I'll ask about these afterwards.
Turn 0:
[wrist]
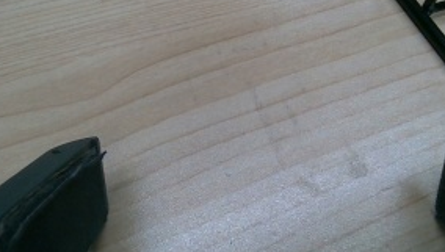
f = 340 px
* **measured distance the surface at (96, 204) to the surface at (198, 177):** 3.1cm.
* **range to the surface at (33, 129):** 11.4cm.
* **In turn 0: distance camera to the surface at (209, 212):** 9.8cm.
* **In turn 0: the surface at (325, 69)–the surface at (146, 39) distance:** 6.6cm.
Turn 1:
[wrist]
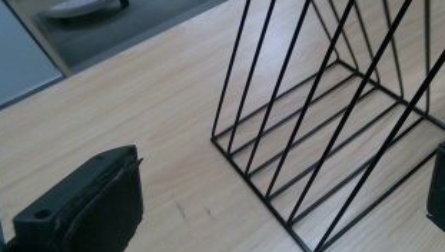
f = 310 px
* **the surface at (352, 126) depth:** 31.3cm.
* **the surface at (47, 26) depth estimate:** 181.8cm.
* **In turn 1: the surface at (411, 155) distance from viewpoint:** 28.0cm.
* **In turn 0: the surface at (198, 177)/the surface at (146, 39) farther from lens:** The surface at (146, 39).
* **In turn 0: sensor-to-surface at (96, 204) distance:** 8.2cm.
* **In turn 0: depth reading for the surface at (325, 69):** 11.8cm.
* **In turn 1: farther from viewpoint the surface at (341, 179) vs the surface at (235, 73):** The surface at (235, 73).
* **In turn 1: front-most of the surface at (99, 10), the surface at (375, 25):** The surface at (375, 25).
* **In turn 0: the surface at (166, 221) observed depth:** 9.8cm.
